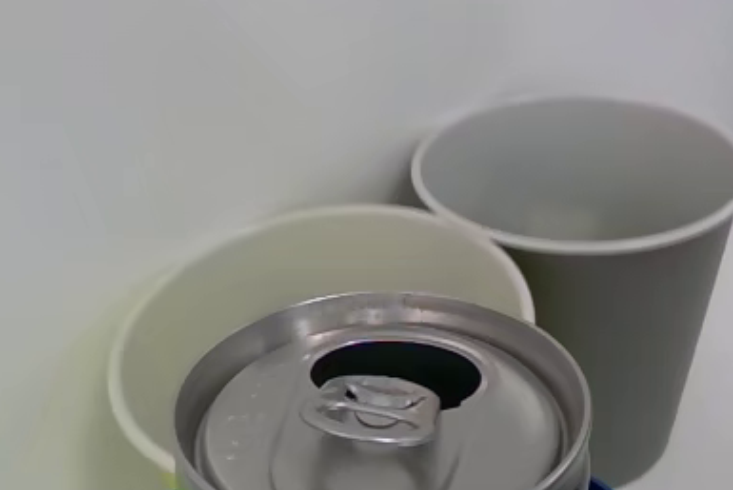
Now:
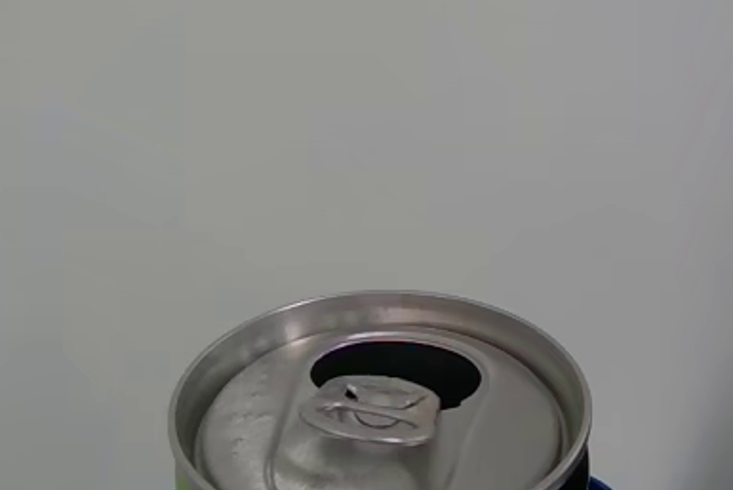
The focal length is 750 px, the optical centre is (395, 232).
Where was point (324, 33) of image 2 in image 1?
out of view
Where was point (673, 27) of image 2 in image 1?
out of view
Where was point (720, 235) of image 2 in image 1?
out of view
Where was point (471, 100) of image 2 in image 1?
out of view
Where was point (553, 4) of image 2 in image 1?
out of view
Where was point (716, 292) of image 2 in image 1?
out of view
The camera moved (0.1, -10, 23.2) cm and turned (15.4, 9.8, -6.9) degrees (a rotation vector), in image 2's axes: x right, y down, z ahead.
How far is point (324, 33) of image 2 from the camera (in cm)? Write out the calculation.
Match in image 1: out of view, so can't triangulate
Depth ≈ 25.8 cm
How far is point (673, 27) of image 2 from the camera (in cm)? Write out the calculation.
Match in image 1: out of view, so can't triangulate
Depth ≈ 42.6 cm
